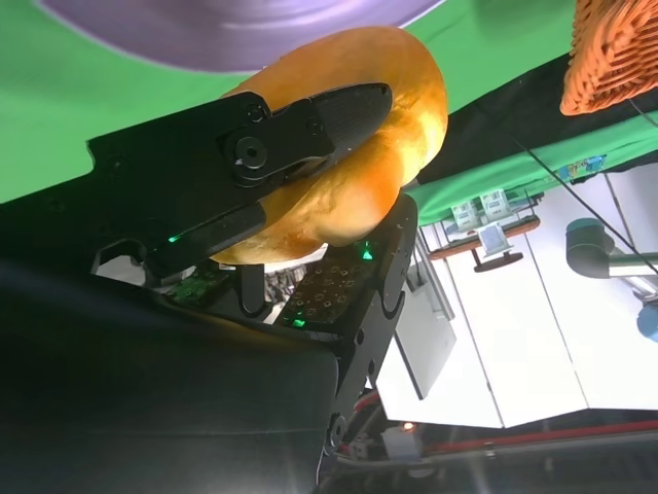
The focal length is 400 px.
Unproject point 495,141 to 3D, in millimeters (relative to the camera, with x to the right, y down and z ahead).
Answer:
(287, -186, 711)

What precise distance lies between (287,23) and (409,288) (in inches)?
46.64

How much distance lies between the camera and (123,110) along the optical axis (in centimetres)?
23.7

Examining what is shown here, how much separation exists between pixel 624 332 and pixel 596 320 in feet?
0.359

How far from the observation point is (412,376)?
3.690 ft

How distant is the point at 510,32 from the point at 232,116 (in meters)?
0.312

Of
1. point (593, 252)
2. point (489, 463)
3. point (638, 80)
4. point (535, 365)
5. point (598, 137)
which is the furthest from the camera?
point (489, 463)

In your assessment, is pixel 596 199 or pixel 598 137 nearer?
pixel 598 137

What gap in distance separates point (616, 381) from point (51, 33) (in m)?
2.194

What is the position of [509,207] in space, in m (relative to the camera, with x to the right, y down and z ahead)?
(0.338, -0.075, 0.768)

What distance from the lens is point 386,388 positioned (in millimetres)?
2434

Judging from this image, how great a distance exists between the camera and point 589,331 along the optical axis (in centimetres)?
178.6

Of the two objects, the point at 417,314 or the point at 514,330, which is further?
the point at 514,330

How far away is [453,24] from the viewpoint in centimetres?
26.9

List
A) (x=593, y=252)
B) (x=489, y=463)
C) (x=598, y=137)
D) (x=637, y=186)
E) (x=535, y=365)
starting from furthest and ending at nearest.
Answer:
1. (x=489, y=463)
2. (x=535, y=365)
3. (x=637, y=186)
4. (x=593, y=252)
5. (x=598, y=137)

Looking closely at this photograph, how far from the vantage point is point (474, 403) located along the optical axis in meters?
2.012

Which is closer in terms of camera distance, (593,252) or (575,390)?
(593,252)

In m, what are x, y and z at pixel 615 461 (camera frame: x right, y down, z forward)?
(2.695, 2.065, 3.796)

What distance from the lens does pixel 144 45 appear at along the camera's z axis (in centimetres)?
16.6

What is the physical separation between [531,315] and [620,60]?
1.833 metres

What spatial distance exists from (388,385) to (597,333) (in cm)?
116.4

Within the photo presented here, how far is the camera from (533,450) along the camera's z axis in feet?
13.103

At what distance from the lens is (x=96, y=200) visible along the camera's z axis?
2.62 inches
